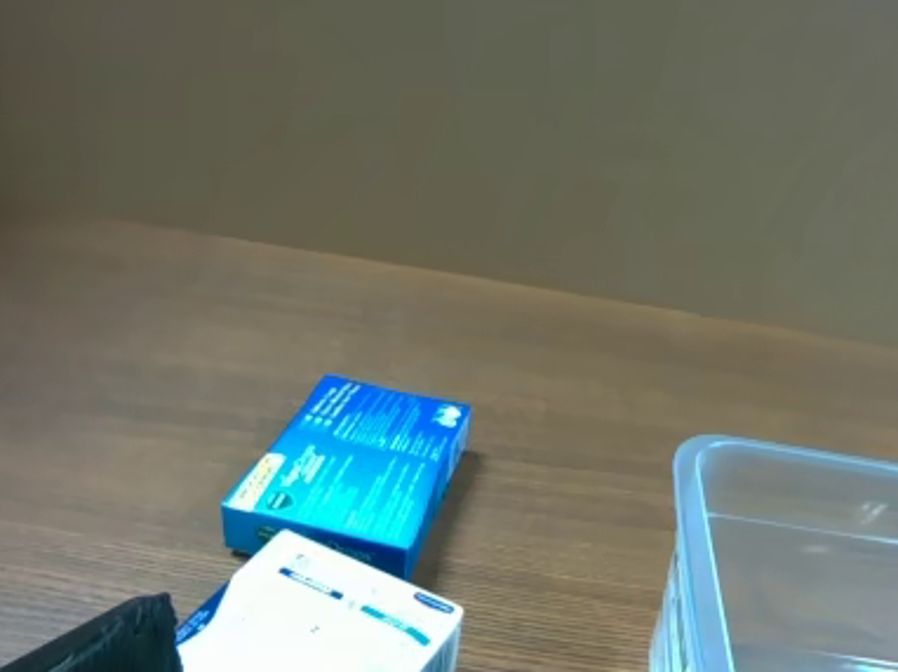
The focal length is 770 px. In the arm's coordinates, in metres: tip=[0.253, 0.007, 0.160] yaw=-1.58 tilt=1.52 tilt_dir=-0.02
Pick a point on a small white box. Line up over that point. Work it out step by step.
Small white box: pixel (318, 644)
Where the gripper would land: below the picture
Offset right in the picture ~ -0.055 m
Offset up in the picture ~ 0.104 m
Picture right, in the arm's axes = (cos(yaw), sin(yaw)) = (cos(-1.58), sin(-1.58)) = (-0.009, -1.000)
Picture up, in the arm's axes = (-sin(yaw), cos(yaw)) = (1.000, -0.009)
Move = offset right * picture right + offset up * picture up = -0.055 * (-0.009, -1.000) + 0.104 * (1.000, -0.009) = (0.104, 0.054) m
Target = tip + move = (0.253, 0.007) + (0.104, 0.054) = (0.357, 0.061) m
Length of the move = sqrt(0.104**2 + 0.054**2) = 0.117 m
Lined up before the move (within 0.02 m)? 0.117 >= 0.02, so no
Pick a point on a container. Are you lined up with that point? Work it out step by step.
Container: pixel (823, 539)
Where the gripper would land: below the picture
Offset right in the picture ~ 0.126 m
Offset up in the picture ~ 0.161 m
Picture right, in the arm's axes = (cos(yaw), sin(yaw)) = (cos(-1.58), sin(-1.58)) = (-0.009, -1.000)
Picture up, in the arm's axes = (-sin(yaw), cos(yaw)) = (1.000, -0.009)
Move = offset right * picture right + offset up * picture up = 0.126 * (-0.009, -1.000) + 0.161 * (1.000, -0.009) = (0.160, -0.127) m
Target = tip + move = (0.253, 0.007) + (0.160, -0.127) = (0.413, -0.120) m
Length of the move = sqrt(0.160**2 + (-0.127)**2) = 0.204 m
Lined up (within 0.02 m)? 0.204 >= 0.02, so no
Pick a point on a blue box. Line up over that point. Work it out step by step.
Blue box: pixel (349, 480)
Where the gripper would land: below the picture
Offset right in the picture ~ -0.069 m
Offset up in the picture ~ 0.209 m
Picture right, in the arm's axes = (cos(yaw), sin(yaw)) = (cos(-1.58), sin(-1.58)) = (-0.009, -1.000)
Picture up, in the arm's axes = (-sin(yaw), cos(yaw)) = (1.000, -0.009)
Move = offset right * picture right + offset up * picture up = -0.069 * (-0.009, -1.000) + 0.209 * (1.000, -0.009) = (0.210, 0.067) m
Target = tip + move = (0.253, 0.007) + (0.210, 0.067) = (0.463, 0.074) m
Length of the move = sqrt(0.210**2 + 0.067**2) = 0.220 m
Lined up before the move (within 0.02 m)? 0.220 >= 0.02, so no
